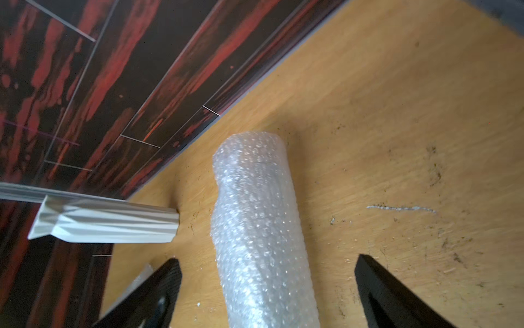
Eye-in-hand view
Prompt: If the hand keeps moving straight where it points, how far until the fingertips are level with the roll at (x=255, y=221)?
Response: 0.094 m

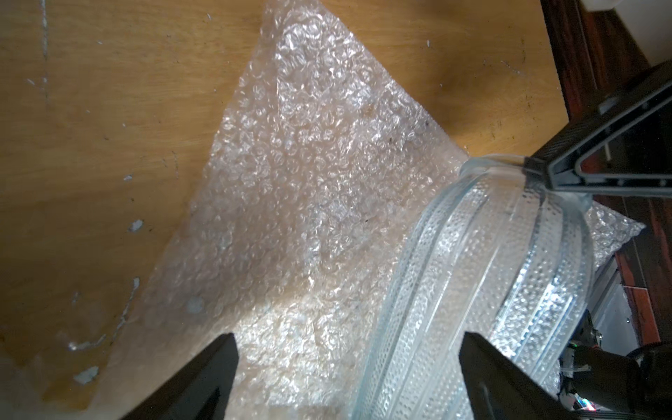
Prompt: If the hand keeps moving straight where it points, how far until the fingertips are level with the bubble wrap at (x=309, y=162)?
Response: 0.113 m

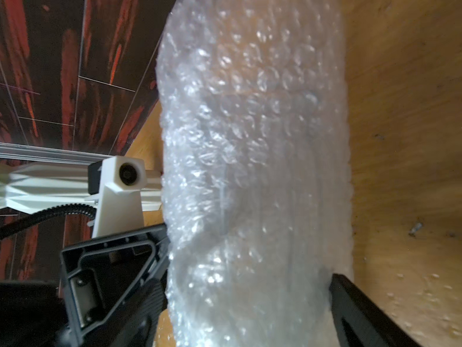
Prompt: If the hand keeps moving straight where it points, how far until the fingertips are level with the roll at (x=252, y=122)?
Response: 0.019 m

